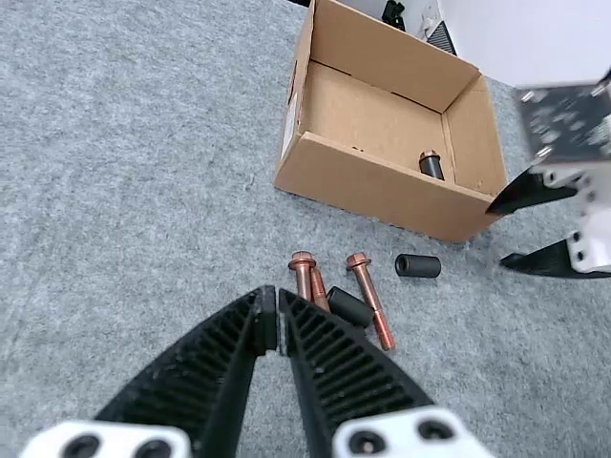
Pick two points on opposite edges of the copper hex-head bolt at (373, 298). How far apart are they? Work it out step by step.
Real size ≈ 7.2 cm
Edges: (354, 253), (394, 345)
Apparent size = √((394 - 354)² + (345 - 253)²) = 100 px
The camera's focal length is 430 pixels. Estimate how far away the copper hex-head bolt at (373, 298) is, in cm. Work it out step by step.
Depth = focal length × real size / apparent size = 430 × 7.2 / 100 = 31.0 cm
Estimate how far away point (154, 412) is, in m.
0.084
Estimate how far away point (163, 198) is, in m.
0.335
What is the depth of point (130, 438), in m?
0.074
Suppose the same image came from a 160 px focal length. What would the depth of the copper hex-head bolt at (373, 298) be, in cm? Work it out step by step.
Depth = focal length × real size / apparent size = 160 × 7.2 / 100 = 11.5 cm
